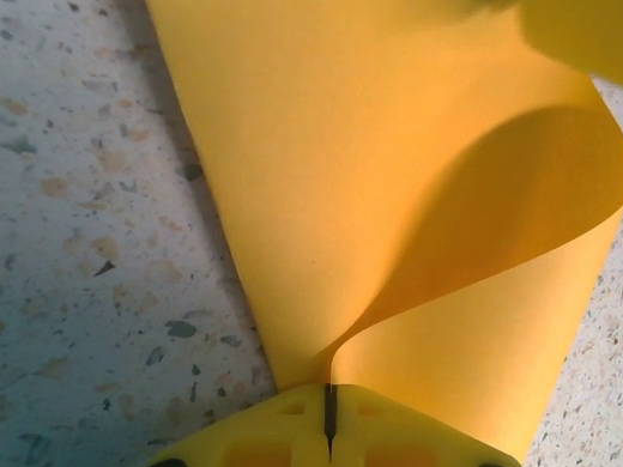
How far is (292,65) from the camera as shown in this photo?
77mm

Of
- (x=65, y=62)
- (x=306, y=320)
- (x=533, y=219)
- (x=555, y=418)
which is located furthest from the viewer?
(x=555, y=418)

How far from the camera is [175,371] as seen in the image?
0.263 feet

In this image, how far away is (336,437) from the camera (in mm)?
69

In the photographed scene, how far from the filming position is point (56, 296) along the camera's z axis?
7.0 cm

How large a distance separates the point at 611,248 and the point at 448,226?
0.234 feet

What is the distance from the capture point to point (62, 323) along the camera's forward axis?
71mm

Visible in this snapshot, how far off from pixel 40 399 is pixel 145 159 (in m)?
0.040

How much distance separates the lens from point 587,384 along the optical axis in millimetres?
142

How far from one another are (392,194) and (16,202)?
0.206ft

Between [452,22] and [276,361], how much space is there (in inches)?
2.92

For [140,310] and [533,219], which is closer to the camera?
[140,310]

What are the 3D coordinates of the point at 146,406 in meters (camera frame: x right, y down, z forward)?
(-0.028, 0.029, 0.079)

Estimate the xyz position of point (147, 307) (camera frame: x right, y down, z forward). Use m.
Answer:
(-0.027, 0.012, 0.076)

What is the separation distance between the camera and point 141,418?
0.258ft

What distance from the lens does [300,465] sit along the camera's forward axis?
6.2 cm

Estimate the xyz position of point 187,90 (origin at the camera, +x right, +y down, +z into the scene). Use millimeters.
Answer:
(-19, -22, 72)

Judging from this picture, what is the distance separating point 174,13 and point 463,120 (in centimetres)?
6.0

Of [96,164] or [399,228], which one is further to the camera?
[399,228]

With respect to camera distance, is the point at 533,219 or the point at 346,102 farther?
the point at 533,219

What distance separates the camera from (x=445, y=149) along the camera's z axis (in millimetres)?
97

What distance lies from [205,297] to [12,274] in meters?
0.028

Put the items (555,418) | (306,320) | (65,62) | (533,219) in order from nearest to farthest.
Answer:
(65,62) → (306,320) → (533,219) → (555,418)
